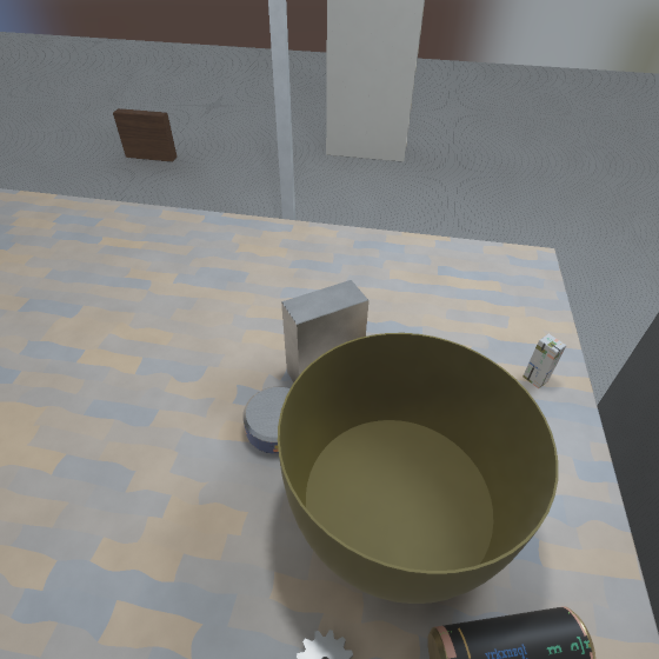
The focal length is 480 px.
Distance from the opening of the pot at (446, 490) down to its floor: 13.7 centimetres
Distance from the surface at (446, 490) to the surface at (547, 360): 22.9 centimetres
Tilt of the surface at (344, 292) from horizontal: 0°
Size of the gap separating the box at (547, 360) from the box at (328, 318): 23.0 centimetres
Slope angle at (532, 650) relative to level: 14°
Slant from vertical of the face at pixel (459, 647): 82°
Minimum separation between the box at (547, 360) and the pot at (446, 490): 14.5 centimetres
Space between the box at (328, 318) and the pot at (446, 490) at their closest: 6.1 centimetres
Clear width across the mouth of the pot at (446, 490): 25.4 centimetres
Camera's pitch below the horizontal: 44°
